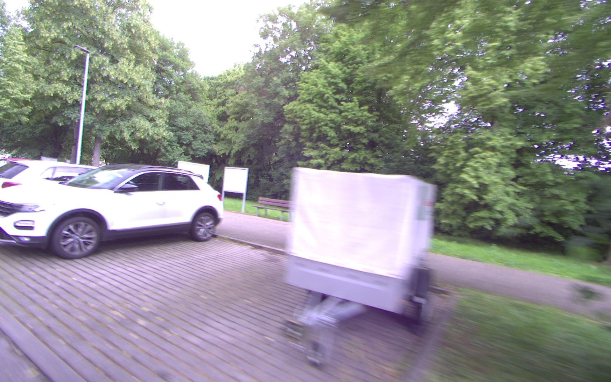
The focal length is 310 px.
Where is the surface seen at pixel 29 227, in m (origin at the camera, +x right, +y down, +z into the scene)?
(-3.94, 0.38, 4.47)

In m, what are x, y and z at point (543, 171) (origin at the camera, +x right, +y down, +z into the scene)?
(8.95, -1.01, 11.89)

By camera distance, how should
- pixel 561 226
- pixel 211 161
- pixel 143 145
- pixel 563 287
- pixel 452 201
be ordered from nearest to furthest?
pixel 563 287
pixel 452 201
pixel 561 226
pixel 143 145
pixel 211 161

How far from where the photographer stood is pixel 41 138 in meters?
37.9

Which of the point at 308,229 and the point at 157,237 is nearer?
the point at 308,229

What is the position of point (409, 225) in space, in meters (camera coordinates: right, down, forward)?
(0.93, 0.23, 2.84)

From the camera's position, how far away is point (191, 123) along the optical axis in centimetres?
3070

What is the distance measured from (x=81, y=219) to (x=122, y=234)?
70 centimetres

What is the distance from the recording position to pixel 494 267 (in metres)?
7.30

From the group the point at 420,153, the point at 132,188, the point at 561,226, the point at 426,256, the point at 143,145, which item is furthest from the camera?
the point at 143,145

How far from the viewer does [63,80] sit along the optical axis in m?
20.1

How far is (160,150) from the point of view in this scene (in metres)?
29.1

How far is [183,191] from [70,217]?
2003 millimetres

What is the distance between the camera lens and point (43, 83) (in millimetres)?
19239

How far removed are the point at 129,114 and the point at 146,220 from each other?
70.2ft

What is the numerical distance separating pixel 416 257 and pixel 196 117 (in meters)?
30.2

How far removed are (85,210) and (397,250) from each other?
479cm

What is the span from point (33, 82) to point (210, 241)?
20.2 m

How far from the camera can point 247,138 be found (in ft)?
90.1

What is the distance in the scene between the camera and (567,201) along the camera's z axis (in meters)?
11.3

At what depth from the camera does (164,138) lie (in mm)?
28719

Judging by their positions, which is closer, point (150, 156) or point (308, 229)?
point (308, 229)

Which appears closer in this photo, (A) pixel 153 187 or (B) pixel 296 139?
(A) pixel 153 187
